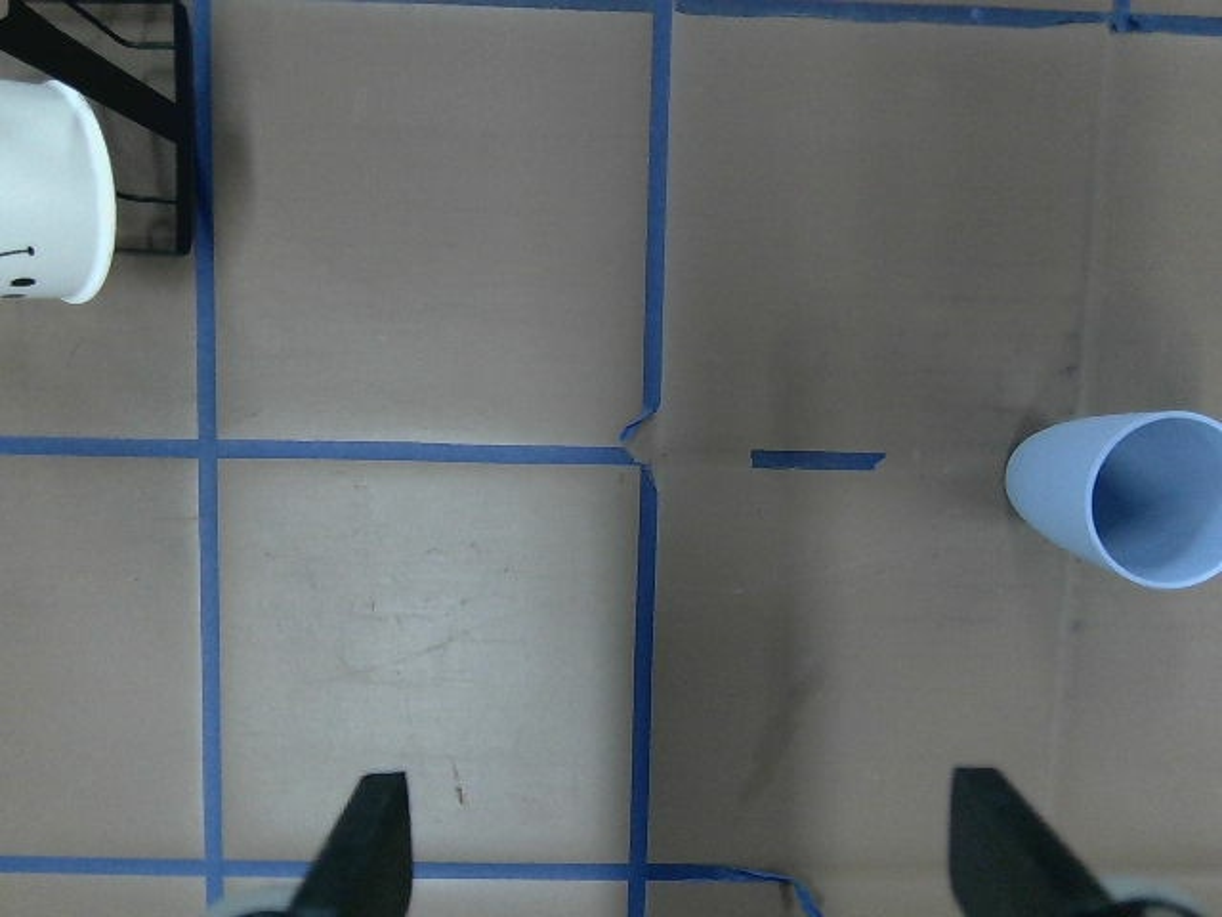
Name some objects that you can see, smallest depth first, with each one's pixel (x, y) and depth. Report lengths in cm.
1. white cup: [58, 213], 35.1 cm
2. black metal rack: [138, 109], 41.0 cm
3. light blue plastic cup: [1137, 497], 46.6 cm

